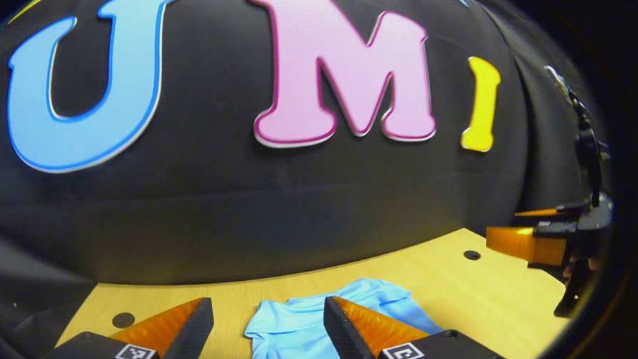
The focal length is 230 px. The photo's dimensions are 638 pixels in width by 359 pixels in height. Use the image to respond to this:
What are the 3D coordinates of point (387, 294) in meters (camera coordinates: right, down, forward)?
(0.144, 0.241, 0.370)

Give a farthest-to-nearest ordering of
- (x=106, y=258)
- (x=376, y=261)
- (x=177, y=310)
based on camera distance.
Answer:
1. (x=376, y=261)
2. (x=106, y=258)
3. (x=177, y=310)

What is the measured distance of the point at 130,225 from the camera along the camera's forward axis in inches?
9.55

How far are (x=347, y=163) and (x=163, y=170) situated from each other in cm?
26.4

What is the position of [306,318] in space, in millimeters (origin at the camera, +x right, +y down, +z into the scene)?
(-8, 259, 311)

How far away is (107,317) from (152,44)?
1.734 feet

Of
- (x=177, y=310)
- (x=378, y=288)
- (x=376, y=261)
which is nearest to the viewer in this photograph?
(x=177, y=310)

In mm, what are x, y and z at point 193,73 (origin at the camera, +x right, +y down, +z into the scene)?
(-139, -149, 213)

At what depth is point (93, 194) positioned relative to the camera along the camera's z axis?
0.198 metres

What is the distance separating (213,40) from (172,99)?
100 millimetres

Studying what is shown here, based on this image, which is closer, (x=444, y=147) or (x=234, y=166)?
(x=234, y=166)

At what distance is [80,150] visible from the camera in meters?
0.163

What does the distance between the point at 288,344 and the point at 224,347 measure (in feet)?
0.329

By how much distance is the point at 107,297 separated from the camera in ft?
0.821

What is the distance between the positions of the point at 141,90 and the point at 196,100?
7.3 centimetres

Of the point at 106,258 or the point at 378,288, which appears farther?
the point at 378,288

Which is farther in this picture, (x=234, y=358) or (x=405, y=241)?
(x=405, y=241)

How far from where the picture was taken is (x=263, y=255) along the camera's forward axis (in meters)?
0.368

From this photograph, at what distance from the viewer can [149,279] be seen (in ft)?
0.994

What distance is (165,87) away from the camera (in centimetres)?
20.3

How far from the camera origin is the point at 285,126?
0.283 meters

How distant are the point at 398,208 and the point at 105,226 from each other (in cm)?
53.2

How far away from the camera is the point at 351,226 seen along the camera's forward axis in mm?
410
